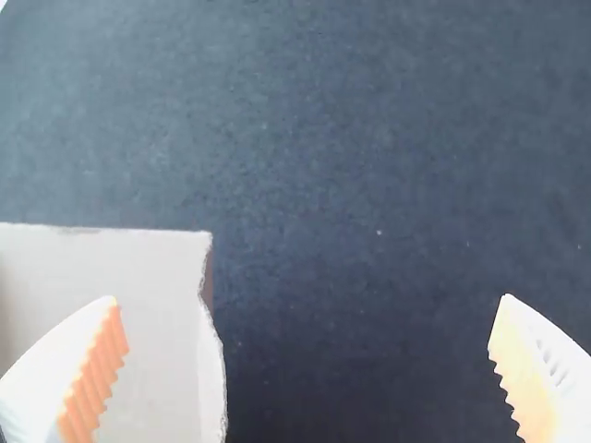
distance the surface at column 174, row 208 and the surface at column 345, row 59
18.1 centimetres

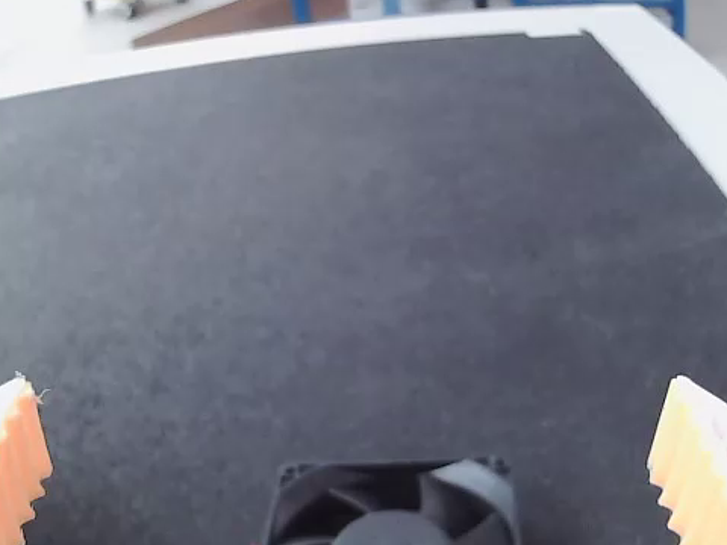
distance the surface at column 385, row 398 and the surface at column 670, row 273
19.8 centimetres

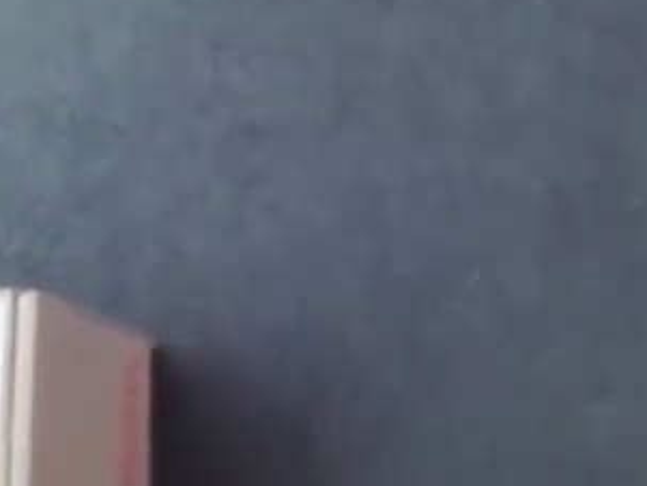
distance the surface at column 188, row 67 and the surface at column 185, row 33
1.5 centimetres

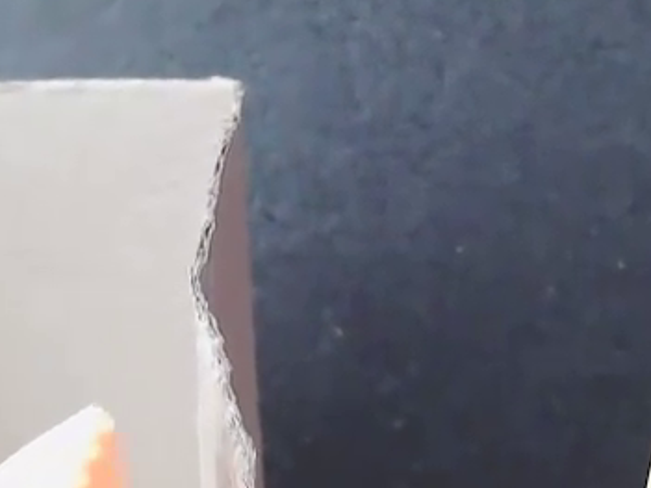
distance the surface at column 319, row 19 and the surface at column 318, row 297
9.0 centimetres

